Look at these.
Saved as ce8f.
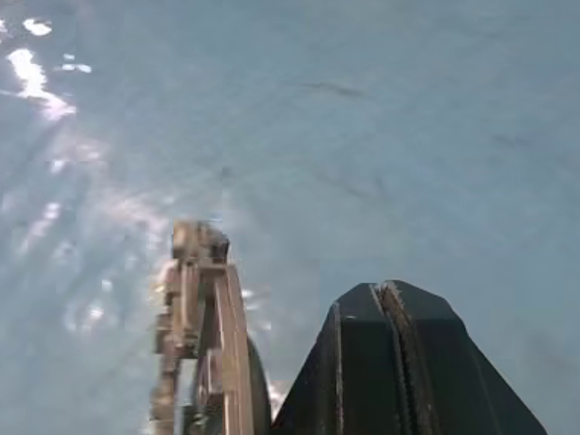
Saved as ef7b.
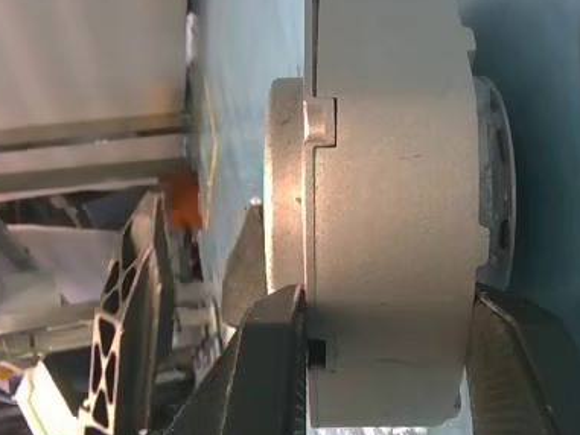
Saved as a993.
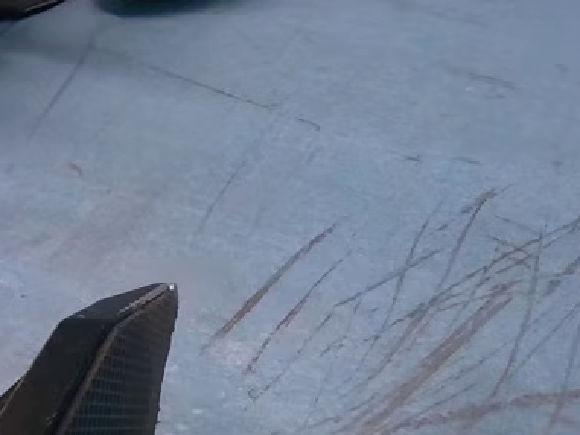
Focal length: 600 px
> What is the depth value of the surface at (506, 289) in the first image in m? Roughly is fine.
0.19
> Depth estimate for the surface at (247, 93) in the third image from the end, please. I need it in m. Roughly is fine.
0.30
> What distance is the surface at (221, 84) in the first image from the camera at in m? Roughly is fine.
0.32
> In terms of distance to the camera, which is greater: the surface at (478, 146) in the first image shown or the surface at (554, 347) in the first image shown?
surface at (478, 146) in the first image shown
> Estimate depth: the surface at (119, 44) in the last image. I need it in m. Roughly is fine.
0.26
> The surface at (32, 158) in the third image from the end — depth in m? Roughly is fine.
0.33
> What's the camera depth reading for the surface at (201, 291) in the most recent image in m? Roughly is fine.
0.16
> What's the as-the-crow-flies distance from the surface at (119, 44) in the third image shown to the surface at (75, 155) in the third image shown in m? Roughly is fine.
0.07
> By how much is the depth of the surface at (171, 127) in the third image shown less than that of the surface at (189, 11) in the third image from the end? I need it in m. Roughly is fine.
0.17
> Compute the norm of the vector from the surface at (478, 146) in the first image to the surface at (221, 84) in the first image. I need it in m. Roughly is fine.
0.14
